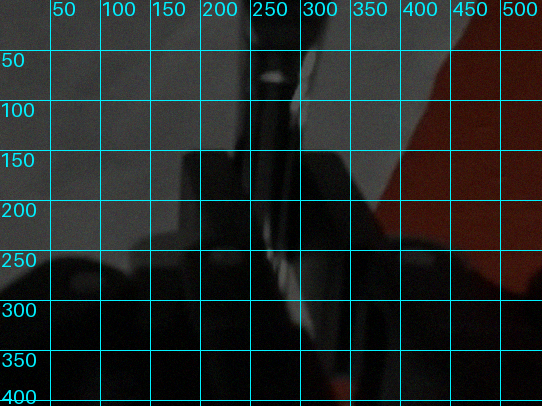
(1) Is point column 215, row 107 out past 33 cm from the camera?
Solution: no
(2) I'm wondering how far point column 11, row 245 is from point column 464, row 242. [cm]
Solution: 10.6
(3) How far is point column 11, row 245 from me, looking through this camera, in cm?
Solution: 21.6
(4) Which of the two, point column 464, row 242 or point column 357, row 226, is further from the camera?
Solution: point column 464, row 242
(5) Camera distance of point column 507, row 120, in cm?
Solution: 22.7
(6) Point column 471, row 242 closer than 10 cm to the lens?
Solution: no
